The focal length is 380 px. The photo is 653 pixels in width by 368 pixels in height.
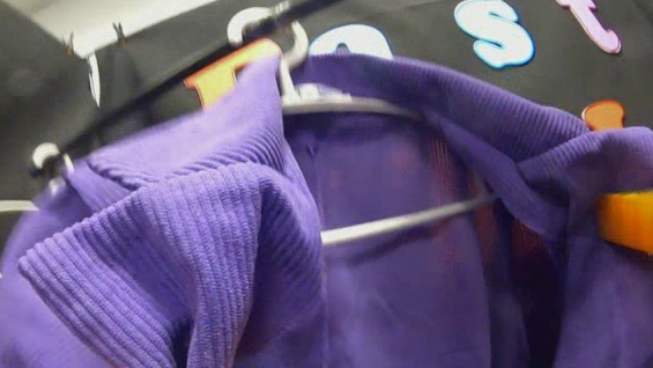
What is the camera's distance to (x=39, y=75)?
26.26 inches

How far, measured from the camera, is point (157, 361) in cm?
8.4

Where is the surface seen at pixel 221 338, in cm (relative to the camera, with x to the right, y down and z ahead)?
(-2.7, 5.0, 9.3)

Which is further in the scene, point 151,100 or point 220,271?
point 151,100

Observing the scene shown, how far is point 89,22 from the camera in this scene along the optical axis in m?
1.542

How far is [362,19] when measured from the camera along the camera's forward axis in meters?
0.872

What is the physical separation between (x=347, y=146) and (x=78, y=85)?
3.156 ft

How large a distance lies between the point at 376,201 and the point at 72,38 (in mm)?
1218

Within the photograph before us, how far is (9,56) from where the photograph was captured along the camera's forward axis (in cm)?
55.7

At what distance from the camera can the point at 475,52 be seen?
842mm

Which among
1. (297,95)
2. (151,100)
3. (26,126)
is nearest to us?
(297,95)

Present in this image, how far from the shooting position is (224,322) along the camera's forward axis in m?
0.094

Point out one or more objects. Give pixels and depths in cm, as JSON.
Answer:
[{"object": "purple jacket", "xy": [198, 272], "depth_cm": 9.2}]

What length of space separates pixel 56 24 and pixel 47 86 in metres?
1.463

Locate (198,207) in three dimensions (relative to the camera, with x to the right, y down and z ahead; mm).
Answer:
(-35, 8, 97)

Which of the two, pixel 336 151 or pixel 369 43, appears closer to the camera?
pixel 336 151

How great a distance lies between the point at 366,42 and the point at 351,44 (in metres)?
0.037

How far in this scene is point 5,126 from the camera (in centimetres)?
52.1
